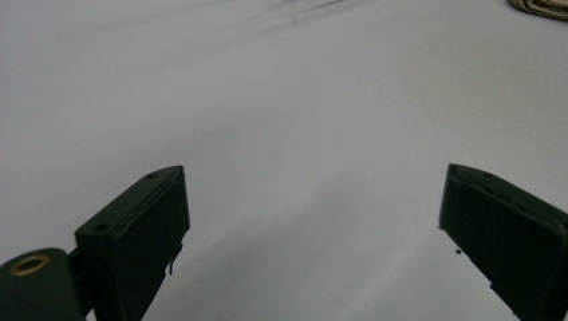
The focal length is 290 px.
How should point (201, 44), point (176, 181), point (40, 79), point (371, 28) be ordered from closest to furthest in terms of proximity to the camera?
point (176, 181)
point (40, 79)
point (201, 44)
point (371, 28)

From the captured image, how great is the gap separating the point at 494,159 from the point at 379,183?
3.25 inches

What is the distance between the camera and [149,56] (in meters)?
0.203

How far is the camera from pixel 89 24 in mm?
216

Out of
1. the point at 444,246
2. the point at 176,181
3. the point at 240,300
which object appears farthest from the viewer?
the point at 444,246

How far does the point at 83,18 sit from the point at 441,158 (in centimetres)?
27.6

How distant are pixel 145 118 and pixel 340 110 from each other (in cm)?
12.1

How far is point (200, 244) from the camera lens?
0.426 feet

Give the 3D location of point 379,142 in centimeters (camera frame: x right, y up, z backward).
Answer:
(5.8, 1.1, -17.8)

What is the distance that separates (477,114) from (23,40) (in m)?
0.319

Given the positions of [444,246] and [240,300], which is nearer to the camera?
[240,300]

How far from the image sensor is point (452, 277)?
133mm

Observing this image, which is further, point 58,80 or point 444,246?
point 58,80

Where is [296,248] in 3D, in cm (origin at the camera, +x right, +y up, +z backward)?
(0.6, -4.0, -13.4)

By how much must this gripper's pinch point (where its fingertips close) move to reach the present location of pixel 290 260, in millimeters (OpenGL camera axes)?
(-7, -37, -17)

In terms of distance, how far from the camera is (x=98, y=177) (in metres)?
0.144

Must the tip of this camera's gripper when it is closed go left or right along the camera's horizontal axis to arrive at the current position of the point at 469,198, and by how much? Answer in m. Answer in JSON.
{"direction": "right", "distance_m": 0.041}

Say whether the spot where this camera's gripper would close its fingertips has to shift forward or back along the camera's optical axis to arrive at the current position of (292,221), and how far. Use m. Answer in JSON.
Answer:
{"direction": "forward", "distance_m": 0.028}

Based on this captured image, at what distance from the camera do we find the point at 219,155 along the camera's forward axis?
15.9 cm

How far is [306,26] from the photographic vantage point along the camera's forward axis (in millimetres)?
249

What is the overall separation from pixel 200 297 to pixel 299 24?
0.732 feet

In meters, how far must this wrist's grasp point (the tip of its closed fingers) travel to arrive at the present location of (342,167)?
0.056

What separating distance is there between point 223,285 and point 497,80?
0.256m

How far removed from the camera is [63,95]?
0.173 m

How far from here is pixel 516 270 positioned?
0.067 metres

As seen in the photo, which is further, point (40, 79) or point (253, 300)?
point (40, 79)

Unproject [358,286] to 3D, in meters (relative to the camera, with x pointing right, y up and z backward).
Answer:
(0.032, -0.055, -0.126)
